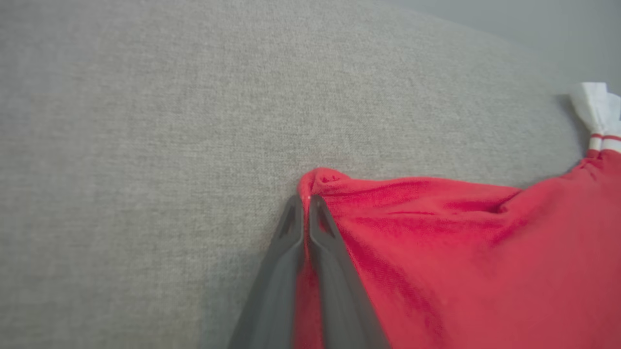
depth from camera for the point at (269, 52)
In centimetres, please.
13.2 centimetres
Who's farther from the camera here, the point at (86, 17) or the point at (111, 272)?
the point at (86, 17)
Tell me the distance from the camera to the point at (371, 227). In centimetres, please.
9.6 centimetres
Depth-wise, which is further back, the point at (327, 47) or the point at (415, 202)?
the point at (327, 47)
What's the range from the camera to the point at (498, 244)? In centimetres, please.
10.6 centimetres
